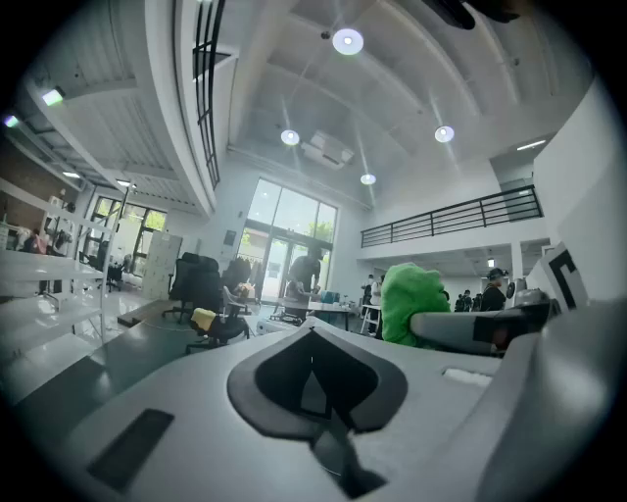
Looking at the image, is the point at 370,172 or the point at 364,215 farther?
the point at 364,215

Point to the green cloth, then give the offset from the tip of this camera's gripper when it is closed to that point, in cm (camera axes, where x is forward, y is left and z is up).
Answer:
[417, 301], offset (1.4, -9.7, 0.5)

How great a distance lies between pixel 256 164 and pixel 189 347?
5096mm

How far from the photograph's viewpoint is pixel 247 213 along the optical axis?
431.1cm

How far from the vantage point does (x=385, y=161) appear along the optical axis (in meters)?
4.551

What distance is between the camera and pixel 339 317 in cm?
451.8

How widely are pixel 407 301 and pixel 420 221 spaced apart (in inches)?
198.64

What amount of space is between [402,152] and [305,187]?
12.242ft

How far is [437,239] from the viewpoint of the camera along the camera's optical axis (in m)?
3.369

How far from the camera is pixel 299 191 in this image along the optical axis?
17.338ft

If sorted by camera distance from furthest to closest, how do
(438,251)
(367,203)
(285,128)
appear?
1. (367,203)
2. (285,128)
3. (438,251)

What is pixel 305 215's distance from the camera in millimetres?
5414

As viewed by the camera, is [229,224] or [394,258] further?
[394,258]

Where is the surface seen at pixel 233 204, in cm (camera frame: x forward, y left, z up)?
(411.6, 236.6, 146.1)

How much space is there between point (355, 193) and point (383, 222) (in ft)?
5.561

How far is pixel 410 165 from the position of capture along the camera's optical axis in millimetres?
4302

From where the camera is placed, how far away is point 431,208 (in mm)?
3635

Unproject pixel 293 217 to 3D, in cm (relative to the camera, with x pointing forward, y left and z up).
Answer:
(518.7, 63.4, 125.2)
